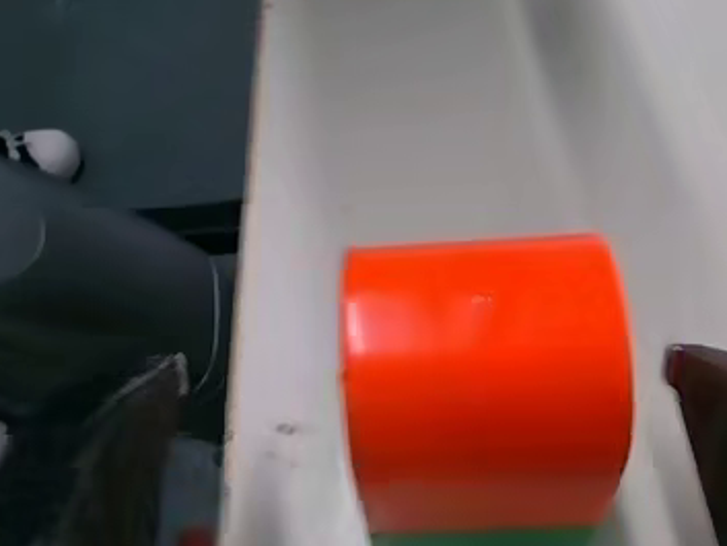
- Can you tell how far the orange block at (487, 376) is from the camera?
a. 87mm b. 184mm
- a
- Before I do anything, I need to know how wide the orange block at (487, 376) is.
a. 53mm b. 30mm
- b
